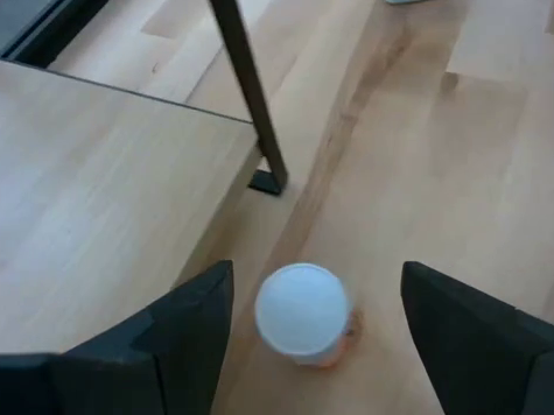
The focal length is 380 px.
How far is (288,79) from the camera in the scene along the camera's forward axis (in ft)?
0.753

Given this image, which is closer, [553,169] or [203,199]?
[203,199]

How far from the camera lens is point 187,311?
0.237ft

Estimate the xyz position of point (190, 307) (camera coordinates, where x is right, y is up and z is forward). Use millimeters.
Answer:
(-17, -20, 75)

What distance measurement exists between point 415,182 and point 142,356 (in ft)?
0.513

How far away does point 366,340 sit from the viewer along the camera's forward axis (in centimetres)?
15.3

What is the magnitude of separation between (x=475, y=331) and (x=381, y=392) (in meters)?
0.087

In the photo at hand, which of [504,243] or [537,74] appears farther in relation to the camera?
[537,74]

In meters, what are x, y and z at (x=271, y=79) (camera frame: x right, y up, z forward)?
(-0.003, 0.078, 0.232)

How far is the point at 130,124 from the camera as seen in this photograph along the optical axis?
0.563 feet

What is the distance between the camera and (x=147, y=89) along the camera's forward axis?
0.250 metres

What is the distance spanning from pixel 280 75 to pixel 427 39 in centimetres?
9.1

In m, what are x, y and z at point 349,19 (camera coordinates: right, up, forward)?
(0.047, 0.123, 0.244)

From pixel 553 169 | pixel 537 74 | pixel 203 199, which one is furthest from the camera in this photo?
pixel 537 74

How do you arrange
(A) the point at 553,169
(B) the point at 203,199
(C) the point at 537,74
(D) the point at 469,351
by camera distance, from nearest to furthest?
(D) the point at 469,351, (B) the point at 203,199, (A) the point at 553,169, (C) the point at 537,74

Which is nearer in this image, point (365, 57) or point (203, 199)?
point (203, 199)

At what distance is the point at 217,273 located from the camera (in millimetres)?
95

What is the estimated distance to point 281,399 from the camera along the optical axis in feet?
0.489

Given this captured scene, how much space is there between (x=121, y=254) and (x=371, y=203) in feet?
0.369

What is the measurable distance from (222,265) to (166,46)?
0.718 feet

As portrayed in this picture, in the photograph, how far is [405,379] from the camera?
5.66 inches

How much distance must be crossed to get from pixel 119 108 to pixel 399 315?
0.512ft

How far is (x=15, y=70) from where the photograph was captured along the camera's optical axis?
0.688 ft
